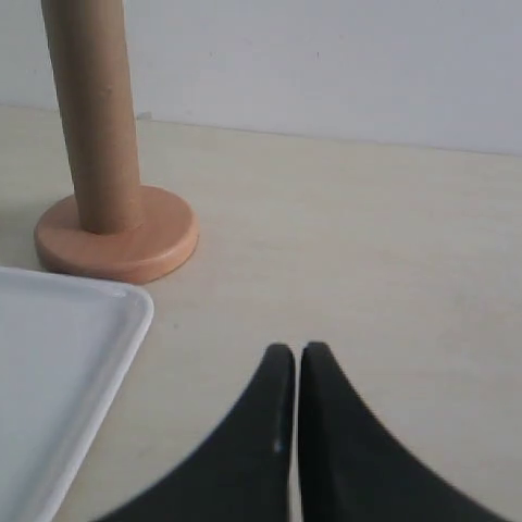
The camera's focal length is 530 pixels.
(1) In the wrist-mounted camera's picture, how far above or below the tool's aim does the brown cardboard tube seen at 85,29 appear? Report lengths in centimeters.
Solution: up by 7.6cm
(2) how far do the fingers have to go forward to get to the tray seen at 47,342
Report lengths in centimeters.
Solution: ~21.1cm
(3) Along the direction of approach, how far does the brown cardboard tube seen at 85,29 lie ahead of the tips? Report lengths in centimeters.
Solution: ~26.9cm
(4) Relative to where the hand is now, is the tray left or right?
Solution: left
